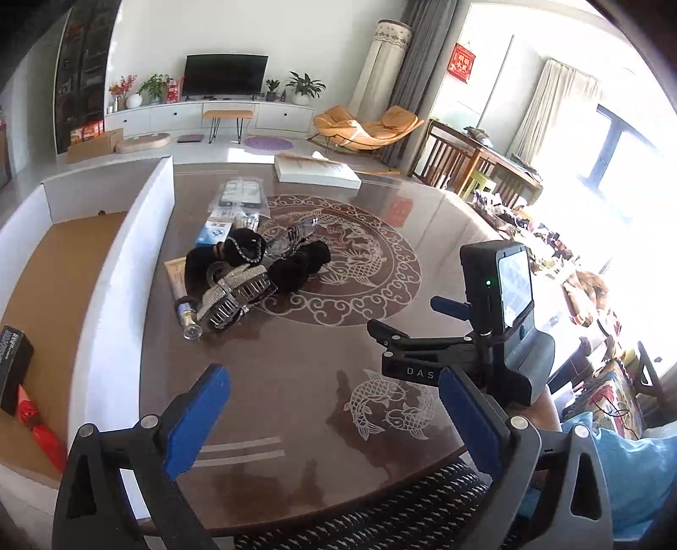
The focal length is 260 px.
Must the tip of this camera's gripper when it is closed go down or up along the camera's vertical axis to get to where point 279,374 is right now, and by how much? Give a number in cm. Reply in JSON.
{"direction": "down", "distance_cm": 4.9}

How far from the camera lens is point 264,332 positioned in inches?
11.34

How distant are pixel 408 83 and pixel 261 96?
5.245 feet

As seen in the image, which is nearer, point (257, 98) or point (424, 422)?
point (424, 422)

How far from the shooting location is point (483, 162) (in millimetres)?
2419

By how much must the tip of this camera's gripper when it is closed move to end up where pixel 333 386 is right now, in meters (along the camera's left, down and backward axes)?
(-0.002, 0.063, -0.135)

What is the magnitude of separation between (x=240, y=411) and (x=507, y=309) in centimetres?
23.7

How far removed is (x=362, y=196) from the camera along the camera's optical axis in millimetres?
605

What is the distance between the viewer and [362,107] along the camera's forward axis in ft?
7.677

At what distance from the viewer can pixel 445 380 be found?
0.105m

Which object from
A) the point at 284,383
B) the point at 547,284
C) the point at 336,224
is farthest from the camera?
the point at 547,284

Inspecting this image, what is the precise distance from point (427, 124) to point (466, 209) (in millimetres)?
1959

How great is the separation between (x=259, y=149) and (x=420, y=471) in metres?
2.496

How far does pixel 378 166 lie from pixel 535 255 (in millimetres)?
2080

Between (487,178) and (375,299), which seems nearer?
(375,299)

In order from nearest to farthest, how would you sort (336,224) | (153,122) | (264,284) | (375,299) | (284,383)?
(284,383) → (264,284) → (375,299) → (336,224) → (153,122)

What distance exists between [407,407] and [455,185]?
2.446 m

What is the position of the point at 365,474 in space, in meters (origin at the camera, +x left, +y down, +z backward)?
(-0.033, 0.172, -0.205)

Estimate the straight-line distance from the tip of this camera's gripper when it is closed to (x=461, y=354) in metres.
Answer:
0.109

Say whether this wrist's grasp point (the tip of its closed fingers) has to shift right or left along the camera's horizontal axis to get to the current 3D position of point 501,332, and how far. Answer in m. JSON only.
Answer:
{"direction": "right", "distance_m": 0.106}

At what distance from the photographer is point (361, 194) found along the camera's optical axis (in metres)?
0.616

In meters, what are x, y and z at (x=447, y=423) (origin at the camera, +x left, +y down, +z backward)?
(-0.137, 0.154, -0.260)

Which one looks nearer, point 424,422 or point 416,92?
point 424,422

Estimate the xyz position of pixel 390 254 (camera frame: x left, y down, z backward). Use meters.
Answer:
(-0.106, -0.070, -0.460)

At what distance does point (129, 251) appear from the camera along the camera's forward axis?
0.663ft

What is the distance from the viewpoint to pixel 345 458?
0.699 feet

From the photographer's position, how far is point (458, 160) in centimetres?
202.0
